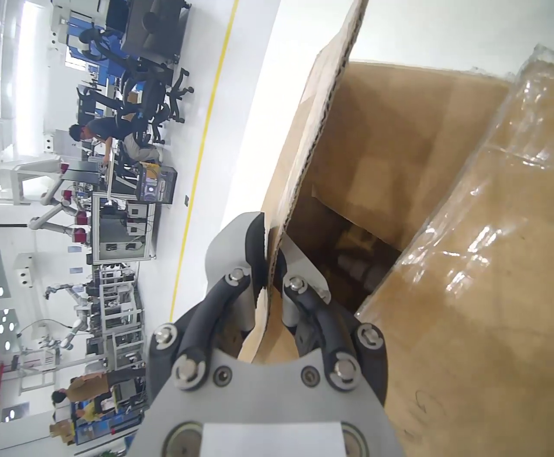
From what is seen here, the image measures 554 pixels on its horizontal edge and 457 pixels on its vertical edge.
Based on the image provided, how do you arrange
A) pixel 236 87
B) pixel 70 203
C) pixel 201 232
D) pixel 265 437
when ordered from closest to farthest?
pixel 265 437
pixel 236 87
pixel 201 232
pixel 70 203

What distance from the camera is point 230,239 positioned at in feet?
0.361

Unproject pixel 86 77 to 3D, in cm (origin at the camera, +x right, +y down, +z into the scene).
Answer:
(-387.7, -324.9, 401.9)

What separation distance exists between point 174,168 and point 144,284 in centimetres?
281.4

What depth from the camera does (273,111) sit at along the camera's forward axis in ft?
1.387

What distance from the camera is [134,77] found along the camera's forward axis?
6.582 feet

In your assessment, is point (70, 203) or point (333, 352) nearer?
point (333, 352)

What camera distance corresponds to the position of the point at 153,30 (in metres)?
2.283

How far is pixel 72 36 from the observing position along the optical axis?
2.141 m

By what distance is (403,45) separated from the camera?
246 mm

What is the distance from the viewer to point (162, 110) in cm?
240.2

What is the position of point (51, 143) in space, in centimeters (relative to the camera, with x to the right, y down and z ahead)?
(-480.1, -190.3, 419.5)

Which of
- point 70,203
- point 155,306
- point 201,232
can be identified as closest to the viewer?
point 201,232

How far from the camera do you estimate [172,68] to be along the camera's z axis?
2.684m

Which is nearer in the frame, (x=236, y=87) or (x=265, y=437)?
(x=265, y=437)

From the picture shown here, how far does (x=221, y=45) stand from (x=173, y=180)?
1579 millimetres

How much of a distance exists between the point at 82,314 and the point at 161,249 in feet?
7.638

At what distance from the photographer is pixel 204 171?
6.806ft

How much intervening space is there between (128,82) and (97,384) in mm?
4934

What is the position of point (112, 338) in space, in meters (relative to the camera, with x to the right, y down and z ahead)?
(-3.031, 2.103, 3.831)

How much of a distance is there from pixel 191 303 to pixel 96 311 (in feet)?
9.815

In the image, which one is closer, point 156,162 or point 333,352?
point 333,352

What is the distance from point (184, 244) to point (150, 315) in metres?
2.466
